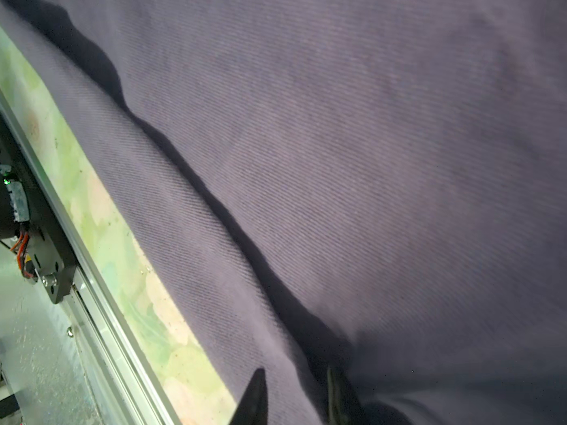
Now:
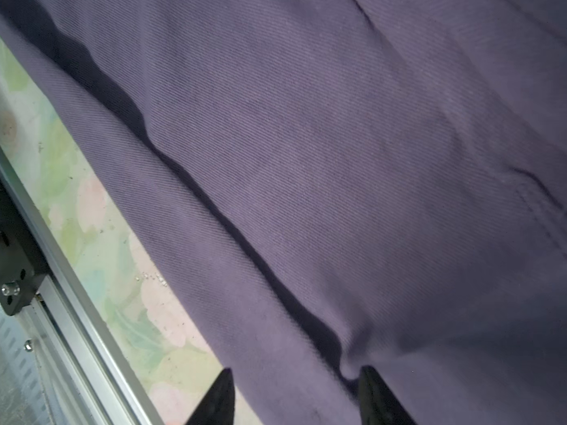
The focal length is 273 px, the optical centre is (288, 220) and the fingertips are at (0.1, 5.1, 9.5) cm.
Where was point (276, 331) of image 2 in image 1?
[269, 337]
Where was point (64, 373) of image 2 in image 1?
[99, 359]
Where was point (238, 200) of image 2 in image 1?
[217, 182]
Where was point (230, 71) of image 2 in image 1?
[195, 21]
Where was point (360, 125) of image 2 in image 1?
[352, 61]
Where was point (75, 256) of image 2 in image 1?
[94, 250]
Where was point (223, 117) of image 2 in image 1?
[194, 82]
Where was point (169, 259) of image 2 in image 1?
[158, 247]
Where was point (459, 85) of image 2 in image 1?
out of view
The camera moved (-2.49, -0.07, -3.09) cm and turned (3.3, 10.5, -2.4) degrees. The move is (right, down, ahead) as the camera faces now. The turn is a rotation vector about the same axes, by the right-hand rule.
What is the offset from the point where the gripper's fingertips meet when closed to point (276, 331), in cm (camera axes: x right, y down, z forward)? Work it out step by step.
In image 1: (269, 337)
Lens distortion: small
Corrected for the turn = (269, 337) rotated by (-3.3, -10.5, 2.4) degrees = (211, 358)
Shift in x = 211 - 276 = -65 px
Pixels from centre = 211 - 288 = -77 px
Depth = (focal length × move right - pixels from centre × move ahead) / shift = (273 × (-2.49) - (-77) × (-3.09)) / (-65) = (-679.77 - 237.93) / (-65) = -917.7 / (-65) = 14.1 cm
Right of the camera ≈ -0.6 cm
Down from the camera ≈ 5.4 cm
Offset = (right, down, depth) - fingertips = (-0.6, 5.4, 14.1) - (0.1, 5.1, 9.5) = (-0.7, 0.3, 4.6) cm
Would the fingertips close on that exact spot? no
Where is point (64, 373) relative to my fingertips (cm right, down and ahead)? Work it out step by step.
In image 1: (99, 359)
Lens distortion: small
Corrected for the turn = (99, 359) rotated by (-3.3, -10.5, 2.4) degrees = (-4, 395)
Shift in x = -4 - 64 = -68 px
Pixels from centre = -4 - 288 = -292 px
Depth = (focal length × move right - pixels from centre × move ahead) / shift = (273 × (-2.49) - (-292) × (-3.09)) / (-68) = (-679.77 - 902.28) / (-68) = -1582.05 / (-68) = 23.3 cm
Right of the camera ≈ -19.2 cm
Down from the camera ≈ 12.2 cm
Offset = (right, down, depth) - fingertips = (-19.2, 12.2, 23.3) - (0.1, 5.1, 9.5) = (-19.3, 7.1, 13.8) cm
Would the fingertips close on that exact spot? no
